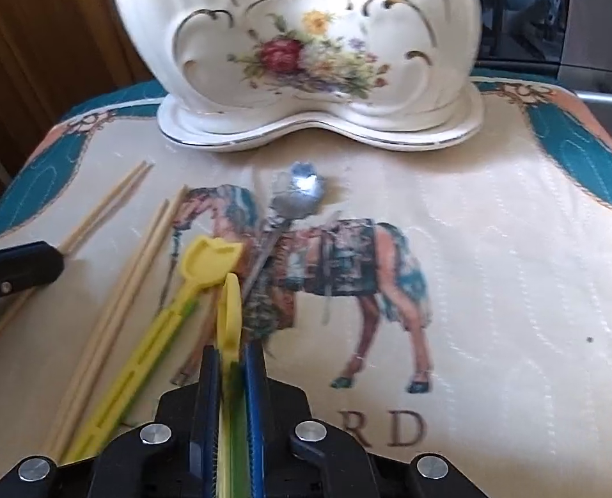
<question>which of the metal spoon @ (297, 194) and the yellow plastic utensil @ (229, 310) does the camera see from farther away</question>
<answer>The metal spoon.</answer>
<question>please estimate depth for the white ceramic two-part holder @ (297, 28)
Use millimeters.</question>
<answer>About 146 mm.</answer>
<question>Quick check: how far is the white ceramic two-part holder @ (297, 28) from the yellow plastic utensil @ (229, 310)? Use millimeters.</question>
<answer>About 118 mm.</answer>
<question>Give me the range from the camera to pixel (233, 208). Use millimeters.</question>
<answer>About 188 mm.</answer>
